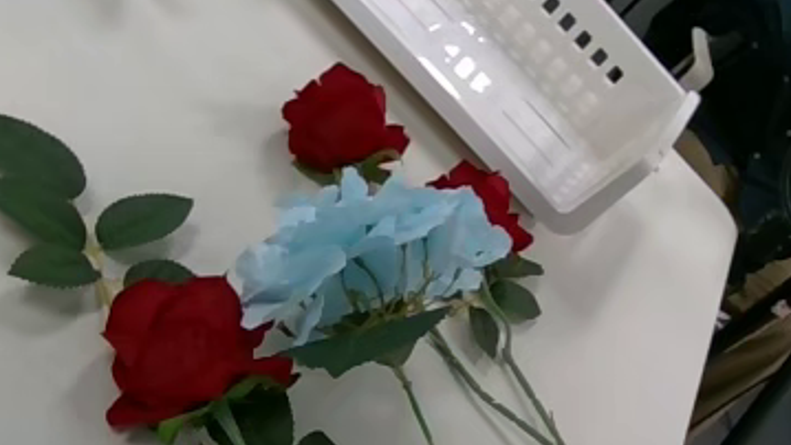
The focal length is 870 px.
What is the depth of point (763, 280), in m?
1.323
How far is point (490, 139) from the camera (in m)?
0.736
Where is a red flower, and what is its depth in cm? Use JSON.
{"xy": [164, 351], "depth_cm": 40.0}
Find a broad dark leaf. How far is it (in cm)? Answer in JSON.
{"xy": [5, 144], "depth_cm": 44.5}
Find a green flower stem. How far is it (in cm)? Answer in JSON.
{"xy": [454, 364], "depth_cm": 60.5}
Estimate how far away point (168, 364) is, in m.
0.399
